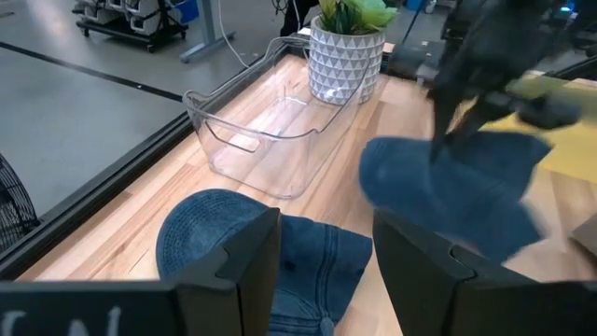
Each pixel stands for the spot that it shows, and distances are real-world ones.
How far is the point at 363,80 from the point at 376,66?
0.033 meters

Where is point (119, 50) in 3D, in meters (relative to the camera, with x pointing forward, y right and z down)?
(2.746, -1.664, -1.106)

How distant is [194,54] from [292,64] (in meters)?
2.344

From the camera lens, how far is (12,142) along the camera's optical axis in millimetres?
1749

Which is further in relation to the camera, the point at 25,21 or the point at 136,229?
the point at 25,21

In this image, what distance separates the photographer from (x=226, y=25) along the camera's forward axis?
325.7cm

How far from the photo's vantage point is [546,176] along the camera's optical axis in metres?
0.437

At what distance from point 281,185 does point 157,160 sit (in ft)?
0.626

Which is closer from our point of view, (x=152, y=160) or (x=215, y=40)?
(x=152, y=160)

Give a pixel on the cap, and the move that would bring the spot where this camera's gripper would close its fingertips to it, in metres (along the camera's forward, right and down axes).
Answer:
(448,190), offset (0.203, 0.143, 0.001)

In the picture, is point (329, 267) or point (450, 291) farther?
point (329, 267)

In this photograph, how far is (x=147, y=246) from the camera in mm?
332

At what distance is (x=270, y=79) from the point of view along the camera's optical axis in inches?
24.62

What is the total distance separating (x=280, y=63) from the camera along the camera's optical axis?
2.240ft

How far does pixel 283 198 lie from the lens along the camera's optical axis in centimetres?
39.0

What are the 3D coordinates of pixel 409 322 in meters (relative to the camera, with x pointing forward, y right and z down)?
(0.079, 0.029, 0.040)

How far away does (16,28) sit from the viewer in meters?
3.001

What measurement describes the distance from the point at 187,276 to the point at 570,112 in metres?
0.344
